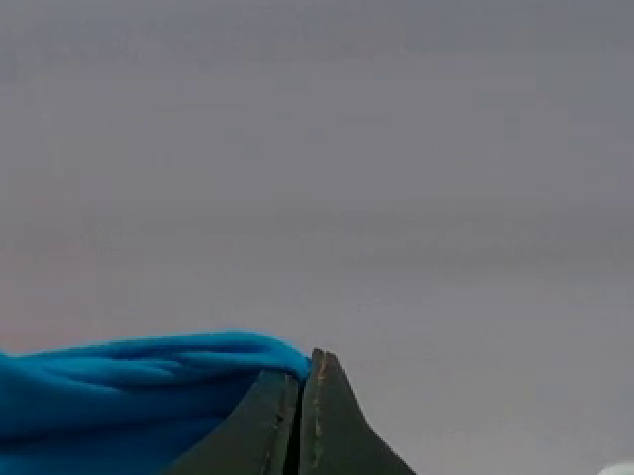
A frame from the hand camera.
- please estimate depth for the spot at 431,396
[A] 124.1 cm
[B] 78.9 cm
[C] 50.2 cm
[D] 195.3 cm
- B
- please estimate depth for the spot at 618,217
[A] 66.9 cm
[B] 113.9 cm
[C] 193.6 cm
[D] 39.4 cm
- A
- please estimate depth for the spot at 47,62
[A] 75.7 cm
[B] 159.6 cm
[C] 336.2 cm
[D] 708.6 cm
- A
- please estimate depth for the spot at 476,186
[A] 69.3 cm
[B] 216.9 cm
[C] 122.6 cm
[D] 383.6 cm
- A
